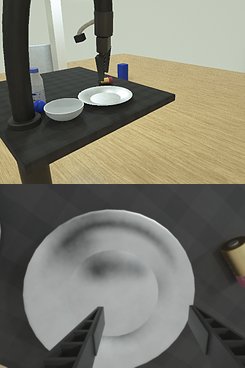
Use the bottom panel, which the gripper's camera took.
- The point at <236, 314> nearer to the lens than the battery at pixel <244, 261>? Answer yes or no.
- no
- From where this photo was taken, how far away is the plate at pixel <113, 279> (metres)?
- about 0.218 metres
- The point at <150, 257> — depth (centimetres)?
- about 21.4 centimetres
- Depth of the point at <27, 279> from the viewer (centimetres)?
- about 19.3 centimetres
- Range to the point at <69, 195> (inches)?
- about 7.7 inches
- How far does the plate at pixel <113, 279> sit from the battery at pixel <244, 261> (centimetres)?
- about 16.2 centimetres
